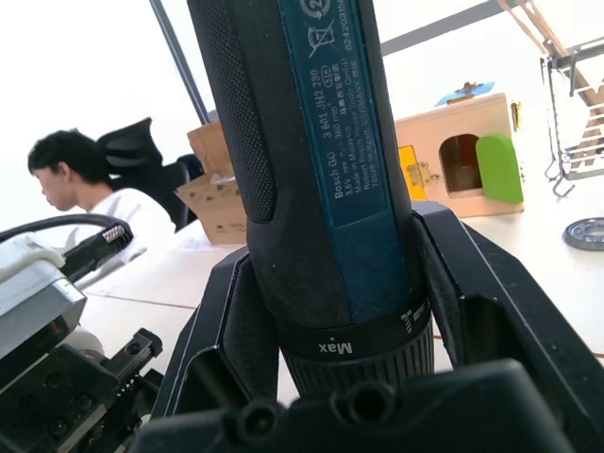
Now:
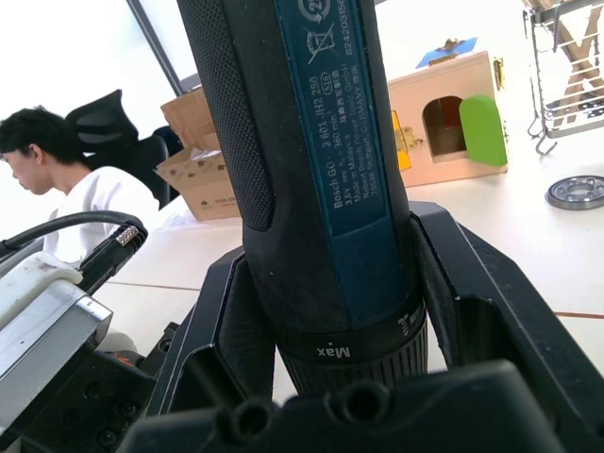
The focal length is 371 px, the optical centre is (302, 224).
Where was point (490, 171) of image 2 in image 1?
[506, 209]
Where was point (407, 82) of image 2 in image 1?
[425, 119]
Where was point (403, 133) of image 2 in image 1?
[419, 168]
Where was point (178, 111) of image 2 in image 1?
[203, 138]
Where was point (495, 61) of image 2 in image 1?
[513, 104]
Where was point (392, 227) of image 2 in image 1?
moved
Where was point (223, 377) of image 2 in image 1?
on the gripper
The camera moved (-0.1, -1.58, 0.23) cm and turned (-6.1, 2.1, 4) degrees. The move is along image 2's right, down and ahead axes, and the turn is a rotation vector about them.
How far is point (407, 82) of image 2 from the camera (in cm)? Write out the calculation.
Same point in image 1: (425, 119)
Lens distortion: small
Without the rotation = (425, 119) rotated by (6.1, -2.1, -4) degrees = (405, 68)
Shift in y = 68 - 82 = -14 px
Pixels from centre = 68 - 224 = -156 px
Depth = (focal length × move down - pixels from centre × move ahead) / shift = (371 × (-1.58) - (-156) × 0.23) / (-14) = (-586.18 - (-35.88)) / (-14) = -550.3 / (-14) = 39.3 cm
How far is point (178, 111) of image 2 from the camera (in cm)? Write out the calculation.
Same point in image 1: (203, 138)
Lens distortion: small
Without the rotation = (203, 138) rotated by (6.1, -2.1, -4) degrees = (178, 102)
Shift in y = 102 - 111 = -9 px, too small to triangulate
Depth by eye ≈ 65.8 cm
